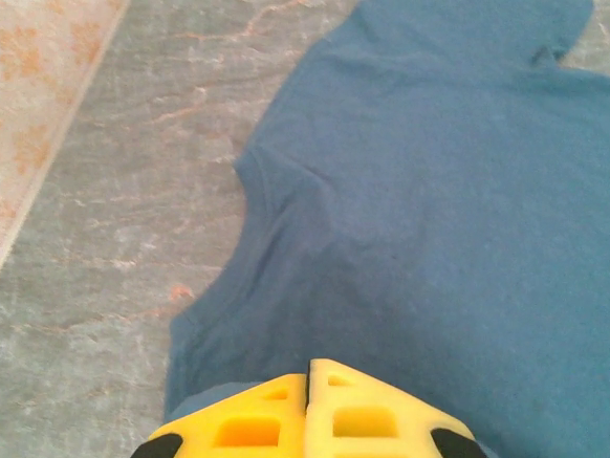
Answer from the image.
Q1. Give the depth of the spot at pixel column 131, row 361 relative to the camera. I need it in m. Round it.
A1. 0.33

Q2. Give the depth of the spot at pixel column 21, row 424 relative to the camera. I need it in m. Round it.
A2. 0.32

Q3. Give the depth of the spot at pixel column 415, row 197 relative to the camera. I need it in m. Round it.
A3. 0.34

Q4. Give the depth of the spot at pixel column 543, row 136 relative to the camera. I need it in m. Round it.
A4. 0.35

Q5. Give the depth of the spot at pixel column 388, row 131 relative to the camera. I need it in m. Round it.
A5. 0.37

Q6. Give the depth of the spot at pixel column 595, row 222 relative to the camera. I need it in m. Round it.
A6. 0.32

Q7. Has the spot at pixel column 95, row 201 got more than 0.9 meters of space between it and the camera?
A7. No.

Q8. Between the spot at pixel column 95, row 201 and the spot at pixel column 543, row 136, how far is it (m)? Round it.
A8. 0.40

